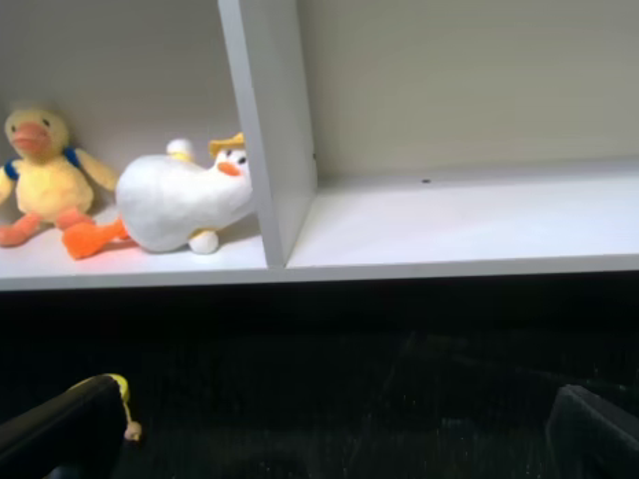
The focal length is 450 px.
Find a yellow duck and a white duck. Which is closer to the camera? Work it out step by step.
Yellow duck: at (39, 180), depth ≈ 41.2 cm
White duck: at (182, 199), depth ≈ 33.9 cm
Compare the depths: 33.9 < 41.2
Answer: white duck
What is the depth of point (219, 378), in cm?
36.2
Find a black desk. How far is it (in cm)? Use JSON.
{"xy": [353, 358], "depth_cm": 36.5}
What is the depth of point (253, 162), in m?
0.300
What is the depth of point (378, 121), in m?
0.443
